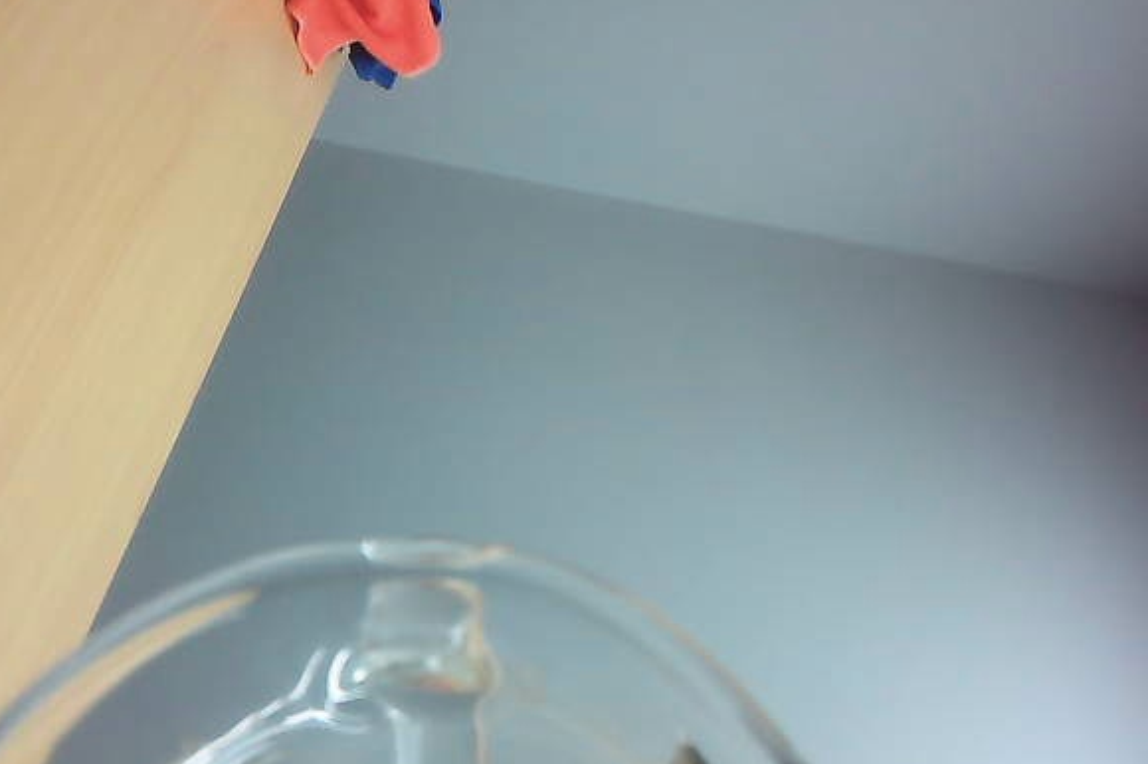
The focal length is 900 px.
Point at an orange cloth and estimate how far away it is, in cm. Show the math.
Pixel: (371, 2)
Edge pixels: (293, 16), (430, 16)
Span in the image = 430 - 293 = 137 px
True span: about 12.0 cm
Depth = focal length * true span / span in the image = 900 * 12.0 / 137 = 78.8 cm
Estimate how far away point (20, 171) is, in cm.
43.5
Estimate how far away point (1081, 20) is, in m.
1.813
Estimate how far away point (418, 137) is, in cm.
239.6
